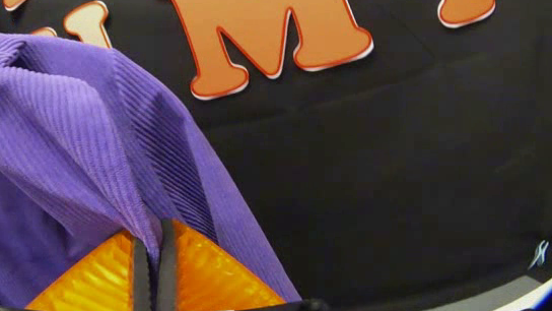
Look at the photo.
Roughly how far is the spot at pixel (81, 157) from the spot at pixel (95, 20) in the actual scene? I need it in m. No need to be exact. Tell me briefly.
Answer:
As the crow flies, the spot at pixel (81, 157) to the spot at pixel (95, 20) is 0.65m.
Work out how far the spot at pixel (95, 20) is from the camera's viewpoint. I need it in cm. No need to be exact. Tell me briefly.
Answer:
Seen from the camera, the spot at pixel (95, 20) lies at a depth of 57cm.
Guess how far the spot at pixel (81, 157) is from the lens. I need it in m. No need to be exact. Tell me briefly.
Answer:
In camera coordinates, the spot at pixel (81, 157) has a depth of 0.11m.
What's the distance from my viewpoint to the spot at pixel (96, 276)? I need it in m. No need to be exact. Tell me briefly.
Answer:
Relative to the camera, the spot at pixel (96, 276) sits at a depth of 0.10m.
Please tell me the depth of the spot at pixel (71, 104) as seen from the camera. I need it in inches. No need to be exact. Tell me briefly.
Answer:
The estimated depth of the spot at pixel (71, 104) from the camera is 4in.
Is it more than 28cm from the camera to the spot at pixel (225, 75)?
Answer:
yes
